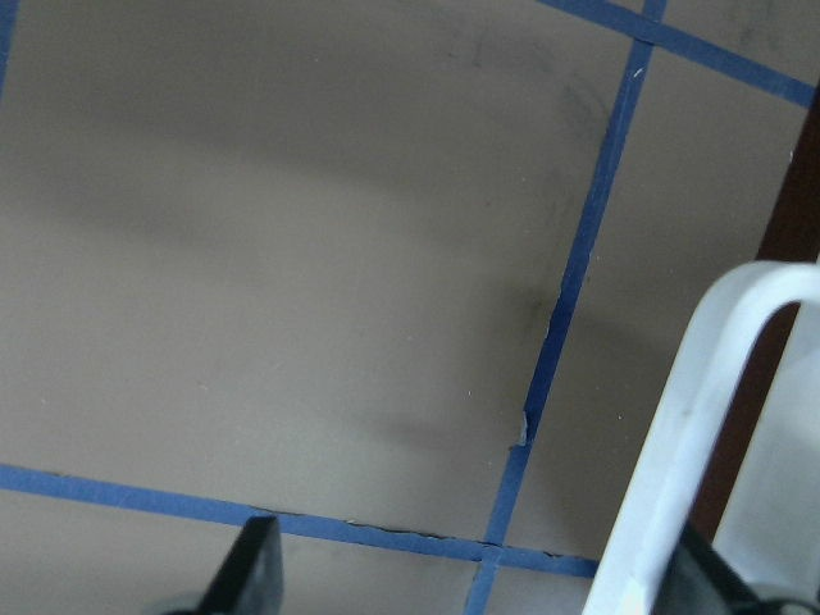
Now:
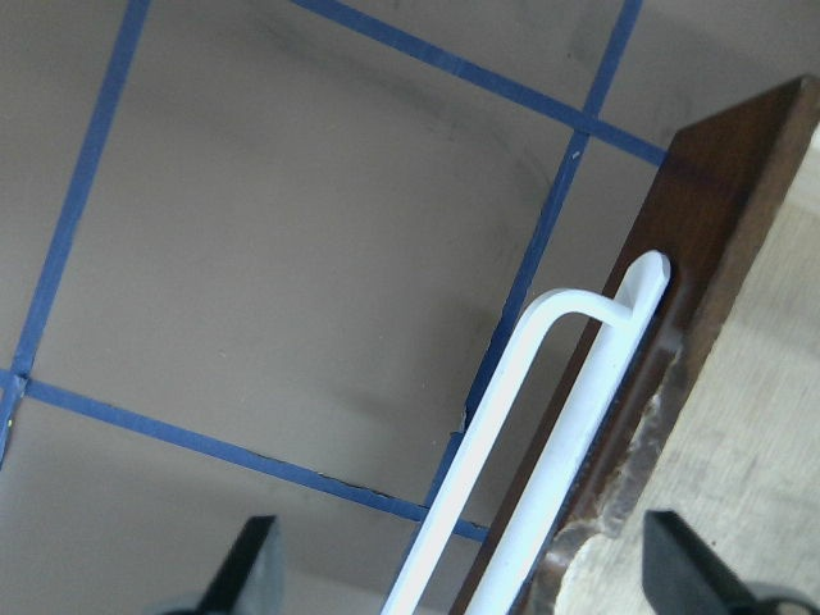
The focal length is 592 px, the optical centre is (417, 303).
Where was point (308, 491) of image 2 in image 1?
[337, 546]
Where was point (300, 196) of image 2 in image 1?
[283, 161]
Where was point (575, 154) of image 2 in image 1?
[637, 71]
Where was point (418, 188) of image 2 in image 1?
[440, 136]
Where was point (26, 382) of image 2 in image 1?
out of view
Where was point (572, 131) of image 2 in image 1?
[630, 41]
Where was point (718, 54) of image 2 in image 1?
out of view
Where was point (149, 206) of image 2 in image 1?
[73, 196]
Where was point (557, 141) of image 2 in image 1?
[614, 56]
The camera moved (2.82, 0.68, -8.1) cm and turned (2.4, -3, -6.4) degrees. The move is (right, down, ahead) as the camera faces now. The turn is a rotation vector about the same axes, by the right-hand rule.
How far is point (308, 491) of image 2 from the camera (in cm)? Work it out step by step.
In image 1: (337, 546)
Lens distortion: small
With the camera's turn undone = (337, 546) rotated by (-2.4, 3, 6.4) degrees = (339, 565)
Shift in y = 565 − 491 = 74 px
Pixels from centre = 565 − 303 = 262 px
Depth = (focal length × move down − pixels from centre × move ahead) / shift = (592 × 0.68 − 262 × (-8.1)) / 74 = (402.56 − (-2122.2)) / 74 = 2524.76 / 74 = 34.1 cm
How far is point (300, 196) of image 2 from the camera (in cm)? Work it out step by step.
In image 1: (283, 161)
Lens distortion: small
With the camera's turn undone = (283, 161) rotated by (-2.4, 3, 6.4) degrees = (331, 176)
Shift in x = 331 − 300 = 31 px
Pixels from centre = 331 − 417 = -86 px
Depth = (focal length × move right − pixels from centre × move ahead) / shift = (592 × 2.82 − (-86) × (-8.1)) / 31 = (1669.44 − 696.6) / 31 = 972.84 / 31 = 31.4 cm
